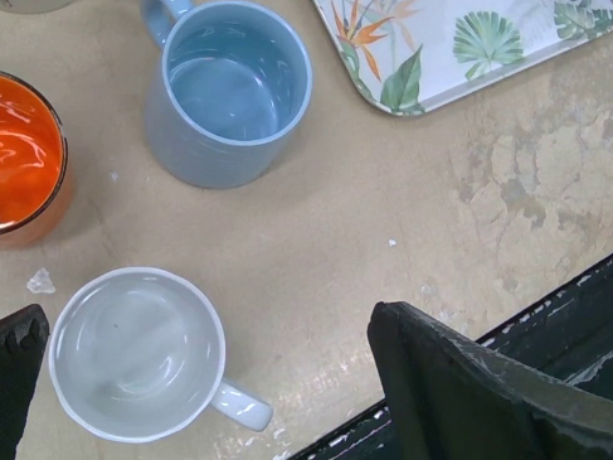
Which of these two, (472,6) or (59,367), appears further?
(472,6)

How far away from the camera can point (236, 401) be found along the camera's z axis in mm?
286

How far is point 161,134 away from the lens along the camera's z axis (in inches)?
13.06

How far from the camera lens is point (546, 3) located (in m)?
0.506

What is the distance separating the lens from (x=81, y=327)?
32.8cm

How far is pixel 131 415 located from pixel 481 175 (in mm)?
326

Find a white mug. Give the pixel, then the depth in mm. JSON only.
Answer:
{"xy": [135, 350], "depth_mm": 344}

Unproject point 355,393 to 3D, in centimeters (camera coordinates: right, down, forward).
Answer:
(3.4, 11.7, 39.5)

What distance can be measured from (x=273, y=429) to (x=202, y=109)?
22.8 centimetres

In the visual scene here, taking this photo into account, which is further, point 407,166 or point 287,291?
point 407,166

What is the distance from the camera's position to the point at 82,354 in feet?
1.080

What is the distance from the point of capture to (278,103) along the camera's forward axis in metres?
0.383

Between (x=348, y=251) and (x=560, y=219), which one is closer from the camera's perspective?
(x=348, y=251)

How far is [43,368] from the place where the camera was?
322 mm

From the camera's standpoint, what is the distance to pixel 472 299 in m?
0.440

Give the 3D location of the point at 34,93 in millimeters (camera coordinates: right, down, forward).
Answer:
(-141, -71, 266)

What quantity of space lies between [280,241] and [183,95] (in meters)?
0.125

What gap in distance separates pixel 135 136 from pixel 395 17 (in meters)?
0.236
